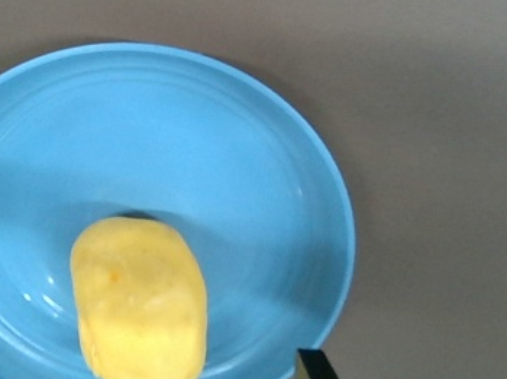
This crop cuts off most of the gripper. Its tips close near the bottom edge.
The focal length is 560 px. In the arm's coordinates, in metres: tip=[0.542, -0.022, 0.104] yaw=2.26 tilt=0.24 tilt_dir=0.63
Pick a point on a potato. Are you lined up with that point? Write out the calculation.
Potato: at (141, 305)
Where the gripper would land: (148, 216)
Offset right in the image ~ -0.002 m
Offset up in the image ~ -0.027 m
Image right, in the arm's axes = (cos(yaw), sin(yaw)) = (cos(2.26), sin(2.26)) = (-0.636, 0.772)
Image up, in the arm's axes = (-sin(yaw), cos(yaw)) = (-0.772, -0.636)
Move = offset right * image right + offset up * image up = -0.002 * (-0.636, 0.772) + (-0.027) * (-0.772, -0.636) = (0.022, 0.016) m
New position = tip + move = (0.542, -0.022) + (0.022, 0.016) = (0.564, -0.006) m
Distance to move = sqrt(0.022**2 + 0.016**2) = 0.027 m
Lined up (within 0.02 m)? 0.027 >= 0.02, so no
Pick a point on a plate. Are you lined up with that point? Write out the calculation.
Plate: at (255, 156)
Where the gripper would land: (148, 216)
Offset right in the image ~ 0.047 m
Offset up in the image ~ 0.027 m
Image right, in the arm's axes = (cos(yaw), sin(yaw)) = (cos(2.26), sin(2.26)) = (-0.636, 0.772)
Image up, in the arm's axes = (-sin(yaw), cos(yaw)) = (-0.772, -0.636)
Move = offset right * image right + offset up * image up = 0.047 * (-0.636, 0.772) + 0.027 * (-0.772, -0.636) = (-0.051, 0.019) m
New position = tip + move = (0.542, -0.022) + (-0.051, 0.019) = (0.491, -0.003) m
Distance to move = sqrt((-0.051)**2 + 0.019**2) = 0.054 m
Lined up (within 0.02 m)? 0.054 >= 0.02, so no
